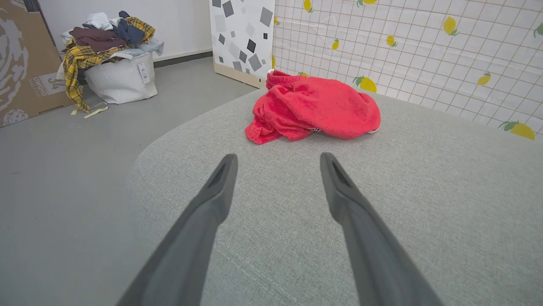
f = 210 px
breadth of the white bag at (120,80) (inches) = 8.1
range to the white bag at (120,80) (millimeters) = 1013
